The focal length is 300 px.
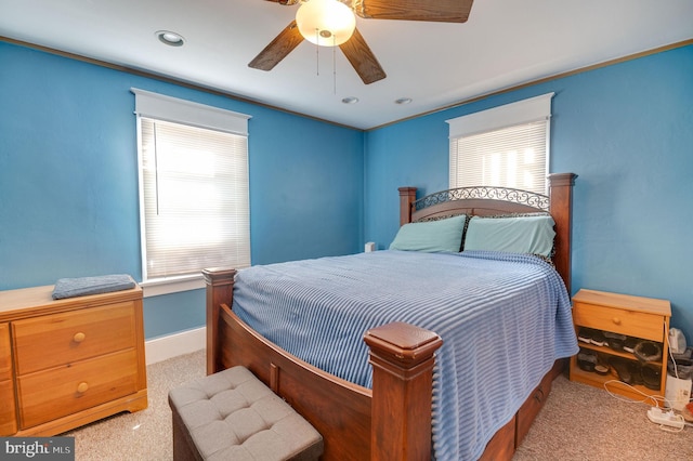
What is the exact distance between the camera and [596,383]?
2178mm

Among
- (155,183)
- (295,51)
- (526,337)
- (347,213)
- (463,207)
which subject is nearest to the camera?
(526,337)

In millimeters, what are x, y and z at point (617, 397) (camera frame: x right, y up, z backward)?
(1858, -1146, -2049)

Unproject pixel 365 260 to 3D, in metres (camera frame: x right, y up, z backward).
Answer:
(0.15, -0.24, -2.43)

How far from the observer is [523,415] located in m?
1.58

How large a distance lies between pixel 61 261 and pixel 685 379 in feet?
14.3

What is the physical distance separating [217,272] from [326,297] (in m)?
0.89

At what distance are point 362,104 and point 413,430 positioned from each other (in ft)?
10.4

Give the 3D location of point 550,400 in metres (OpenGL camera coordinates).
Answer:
(1.38, -1.15, -2.02)

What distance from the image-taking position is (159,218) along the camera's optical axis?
264 centimetres

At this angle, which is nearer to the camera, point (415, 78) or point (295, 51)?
point (295, 51)

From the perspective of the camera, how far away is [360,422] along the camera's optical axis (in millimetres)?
984

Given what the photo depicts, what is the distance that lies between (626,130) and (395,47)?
1.90 meters

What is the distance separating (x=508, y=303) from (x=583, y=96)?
221cm

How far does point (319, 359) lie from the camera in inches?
49.2

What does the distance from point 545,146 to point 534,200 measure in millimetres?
490

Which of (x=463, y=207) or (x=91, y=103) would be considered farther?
(x=463, y=207)

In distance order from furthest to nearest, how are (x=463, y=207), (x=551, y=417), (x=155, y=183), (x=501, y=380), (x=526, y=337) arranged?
1. (x=463, y=207)
2. (x=155, y=183)
3. (x=551, y=417)
4. (x=526, y=337)
5. (x=501, y=380)

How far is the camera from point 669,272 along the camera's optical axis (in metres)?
2.16

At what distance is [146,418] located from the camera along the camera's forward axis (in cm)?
187

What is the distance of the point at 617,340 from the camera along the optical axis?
2119mm

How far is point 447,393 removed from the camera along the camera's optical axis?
0.93m

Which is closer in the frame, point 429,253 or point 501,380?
point 501,380
